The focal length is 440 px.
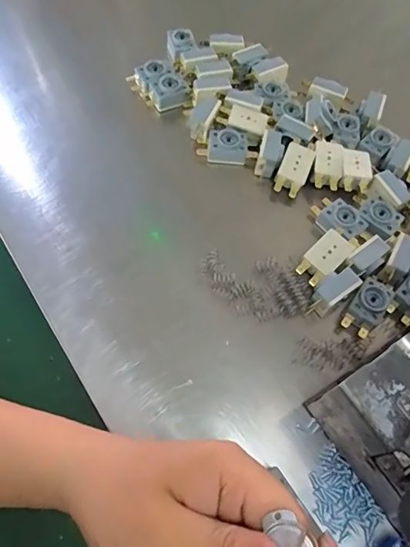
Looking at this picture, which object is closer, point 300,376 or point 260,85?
point 300,376

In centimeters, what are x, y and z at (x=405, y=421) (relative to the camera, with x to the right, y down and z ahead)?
(11.4, 8.4, 24.7)

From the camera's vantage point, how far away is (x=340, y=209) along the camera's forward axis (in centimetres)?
38.9

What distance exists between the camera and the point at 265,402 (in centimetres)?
32.6

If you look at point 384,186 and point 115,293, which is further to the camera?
point 384,186

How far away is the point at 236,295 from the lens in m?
0.359

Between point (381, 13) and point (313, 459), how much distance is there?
1.869 ft

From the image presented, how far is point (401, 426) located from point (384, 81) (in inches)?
16.15

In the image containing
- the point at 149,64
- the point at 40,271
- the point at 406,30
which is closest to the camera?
the point at 40,271

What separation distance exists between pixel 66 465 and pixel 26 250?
200mm

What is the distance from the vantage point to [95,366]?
32.9 centimetres

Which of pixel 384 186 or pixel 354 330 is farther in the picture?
pixel 384 186

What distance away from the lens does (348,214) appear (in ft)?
1.271

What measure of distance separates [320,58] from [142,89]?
217 millimetres

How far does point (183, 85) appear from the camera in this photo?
45.1 cm

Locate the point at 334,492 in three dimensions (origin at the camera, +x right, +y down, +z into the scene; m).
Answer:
(0.089, 0.150, 0.298)

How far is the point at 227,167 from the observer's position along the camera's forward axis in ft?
1.436

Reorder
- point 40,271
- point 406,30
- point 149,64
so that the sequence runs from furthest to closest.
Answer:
point 406,30, point 149,64, point 40,271

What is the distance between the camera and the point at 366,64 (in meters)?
0.518

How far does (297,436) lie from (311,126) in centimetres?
28.8

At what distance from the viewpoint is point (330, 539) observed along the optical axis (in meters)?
0.192

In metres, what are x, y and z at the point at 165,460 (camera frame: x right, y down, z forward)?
(-0.019, 0.091, 0.212)

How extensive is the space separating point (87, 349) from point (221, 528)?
18.0 cm
